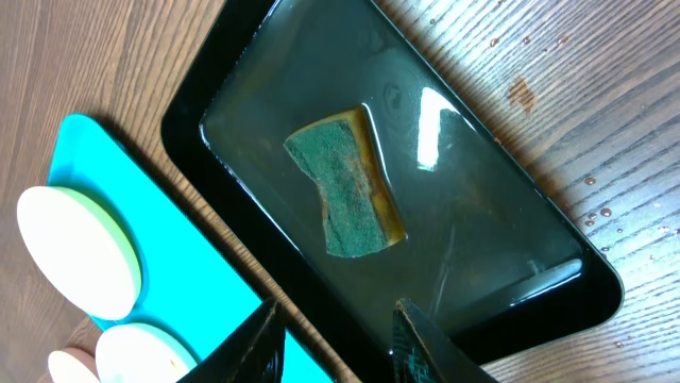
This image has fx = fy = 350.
> Give me the fingertip distance to the green sponge. Report lengths in cm. Digits only.
13.7
